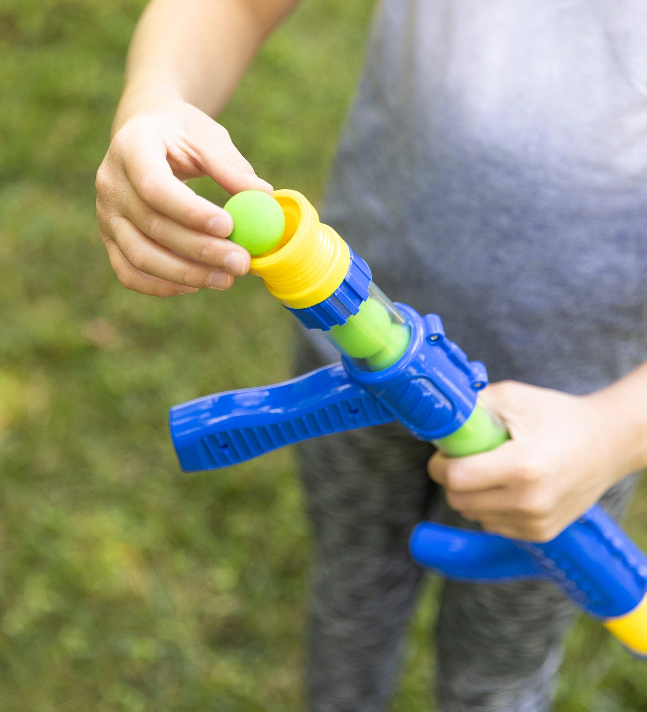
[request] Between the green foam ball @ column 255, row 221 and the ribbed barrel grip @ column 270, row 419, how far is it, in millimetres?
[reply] 199 millimetres.
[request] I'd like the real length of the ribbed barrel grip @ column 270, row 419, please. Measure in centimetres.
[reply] 13.9 centimetres.
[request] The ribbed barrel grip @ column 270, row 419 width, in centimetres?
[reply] 4.1 centimetres.
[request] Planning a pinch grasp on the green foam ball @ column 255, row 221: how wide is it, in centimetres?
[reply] 3.6 centimetres.
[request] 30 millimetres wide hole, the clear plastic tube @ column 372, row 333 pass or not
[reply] No.
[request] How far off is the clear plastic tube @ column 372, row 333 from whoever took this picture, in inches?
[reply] 28.8 inches.
